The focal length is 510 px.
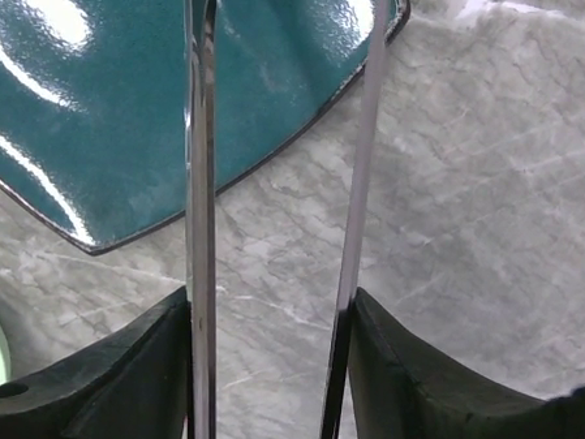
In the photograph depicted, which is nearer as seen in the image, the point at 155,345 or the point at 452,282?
the point at 155,345

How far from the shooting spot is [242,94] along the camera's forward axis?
207 mm

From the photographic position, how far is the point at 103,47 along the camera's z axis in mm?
200

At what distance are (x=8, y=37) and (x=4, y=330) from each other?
5.92 inches

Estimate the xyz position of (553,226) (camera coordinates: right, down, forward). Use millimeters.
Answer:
(129, 3, 252)

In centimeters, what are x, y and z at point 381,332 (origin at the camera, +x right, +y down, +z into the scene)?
(1.8, 2.3, 10.5)

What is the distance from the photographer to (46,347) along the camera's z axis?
269mm

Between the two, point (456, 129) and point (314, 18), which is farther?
point (456, 129)

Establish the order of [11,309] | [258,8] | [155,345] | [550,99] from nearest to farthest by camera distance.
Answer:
[155,345]
[258,8]
[550,99]
[11,309]

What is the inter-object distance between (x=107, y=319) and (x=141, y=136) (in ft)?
0.348

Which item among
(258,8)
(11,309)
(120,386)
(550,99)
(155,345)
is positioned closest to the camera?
(120,386)

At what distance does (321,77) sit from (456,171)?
0.269ft

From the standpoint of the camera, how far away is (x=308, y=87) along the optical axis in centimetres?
20.4

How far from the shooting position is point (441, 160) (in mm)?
237

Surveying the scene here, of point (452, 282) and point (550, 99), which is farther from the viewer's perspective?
point (452, 282)

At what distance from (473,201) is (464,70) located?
0.061 meters

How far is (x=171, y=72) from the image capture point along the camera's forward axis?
204mm

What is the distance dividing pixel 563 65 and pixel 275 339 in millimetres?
188

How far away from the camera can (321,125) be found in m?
0.229

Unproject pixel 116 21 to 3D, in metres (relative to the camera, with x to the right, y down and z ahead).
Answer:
(-0.067, -0.076, 0.197)

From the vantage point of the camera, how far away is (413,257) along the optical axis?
25.6 cm

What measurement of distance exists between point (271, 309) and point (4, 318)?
139 millimetres

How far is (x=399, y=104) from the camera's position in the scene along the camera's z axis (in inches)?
8.94
